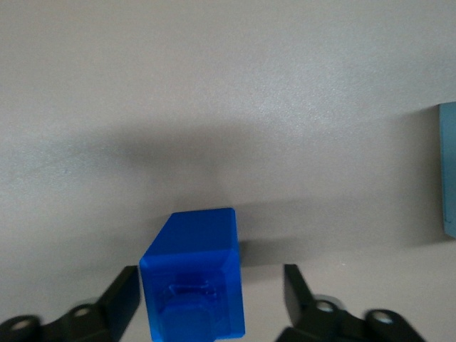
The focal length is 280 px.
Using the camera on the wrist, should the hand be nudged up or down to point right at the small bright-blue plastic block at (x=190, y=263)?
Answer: Up.
